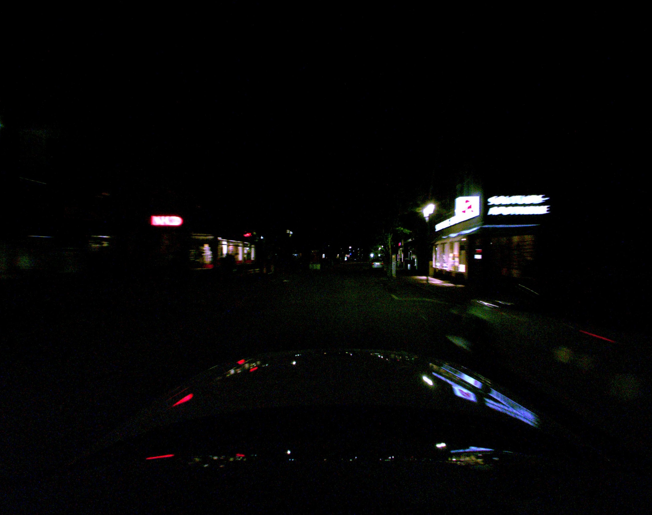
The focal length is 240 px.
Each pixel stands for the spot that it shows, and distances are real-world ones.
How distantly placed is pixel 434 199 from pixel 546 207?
32.1 feet

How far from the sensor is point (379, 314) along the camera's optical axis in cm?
665

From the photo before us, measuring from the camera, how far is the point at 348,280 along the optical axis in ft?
53.1

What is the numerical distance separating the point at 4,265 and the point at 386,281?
23.3 meters

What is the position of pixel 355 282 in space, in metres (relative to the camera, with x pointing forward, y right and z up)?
(15.47, 1.92, -1.55)

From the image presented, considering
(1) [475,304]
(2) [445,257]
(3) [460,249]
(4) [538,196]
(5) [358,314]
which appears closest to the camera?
(1) [475,304]

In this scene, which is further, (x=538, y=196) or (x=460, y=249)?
(x=460, y=249)

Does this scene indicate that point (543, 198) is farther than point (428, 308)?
Yes

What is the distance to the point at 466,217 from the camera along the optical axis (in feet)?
42.9

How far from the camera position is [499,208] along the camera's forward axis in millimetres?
10985

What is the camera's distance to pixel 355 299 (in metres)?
9.06

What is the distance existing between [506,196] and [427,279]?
7.57m

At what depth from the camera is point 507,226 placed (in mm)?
10938

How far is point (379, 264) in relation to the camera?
29.4 meters

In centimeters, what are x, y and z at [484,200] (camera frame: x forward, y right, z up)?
(1118, 736, 260)

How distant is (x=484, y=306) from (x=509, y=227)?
973cm

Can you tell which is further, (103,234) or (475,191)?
(103,234)

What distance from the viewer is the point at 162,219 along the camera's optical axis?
1748 cm

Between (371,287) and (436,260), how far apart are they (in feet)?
26.5

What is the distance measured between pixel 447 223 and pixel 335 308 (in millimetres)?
12235

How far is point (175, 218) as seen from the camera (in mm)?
17390

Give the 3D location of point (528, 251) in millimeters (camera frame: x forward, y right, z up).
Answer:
(13648, 11520, 339)

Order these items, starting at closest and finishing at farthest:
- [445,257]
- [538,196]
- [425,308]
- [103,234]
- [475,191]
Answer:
[425,308] → [538,196] → [475,191] → [445,257] → [103,234]
